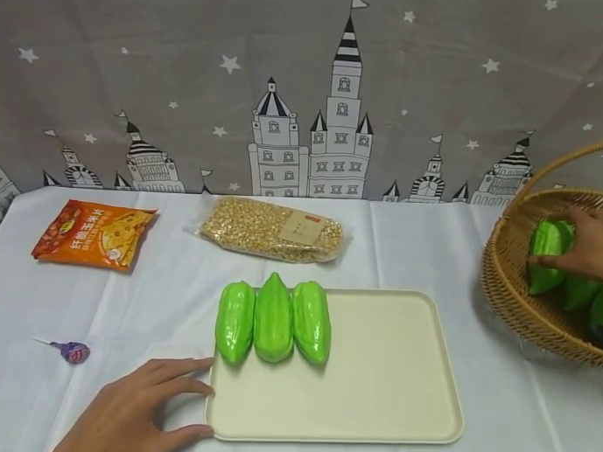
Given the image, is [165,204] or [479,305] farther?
[165,204]

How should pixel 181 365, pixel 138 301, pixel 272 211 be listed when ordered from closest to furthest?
1. pixel 181 365
2. pixel 138 301
3. pixel 272 211

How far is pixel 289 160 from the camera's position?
66.7 cm

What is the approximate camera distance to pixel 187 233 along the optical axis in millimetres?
655

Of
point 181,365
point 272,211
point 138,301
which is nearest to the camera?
point 181,365

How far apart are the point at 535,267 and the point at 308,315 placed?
0.332 meters

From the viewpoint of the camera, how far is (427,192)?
72.0 centimetres

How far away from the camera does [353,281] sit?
62.3cm

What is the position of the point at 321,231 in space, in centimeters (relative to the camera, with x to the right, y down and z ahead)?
(3.1, 0.9, 64.5)

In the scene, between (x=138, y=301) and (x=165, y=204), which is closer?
(x=138, y=301)

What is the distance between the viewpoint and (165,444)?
0.432m

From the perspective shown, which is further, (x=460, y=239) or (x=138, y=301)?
(x=460, y=239)

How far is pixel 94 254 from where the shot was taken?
1.955 ft

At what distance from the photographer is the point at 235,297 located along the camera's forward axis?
1.759 feet

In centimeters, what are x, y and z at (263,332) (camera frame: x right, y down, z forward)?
(-4.7, 14.5, 51.1)

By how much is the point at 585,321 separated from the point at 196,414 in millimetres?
527

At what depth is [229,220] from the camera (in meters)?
0.648

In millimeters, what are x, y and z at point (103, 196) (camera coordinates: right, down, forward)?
(-335, -55, 706)

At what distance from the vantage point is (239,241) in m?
0.625

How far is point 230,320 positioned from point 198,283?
108 mm

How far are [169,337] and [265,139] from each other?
342 mm

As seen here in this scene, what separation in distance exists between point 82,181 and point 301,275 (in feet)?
1.361

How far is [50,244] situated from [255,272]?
30.2 centimetres
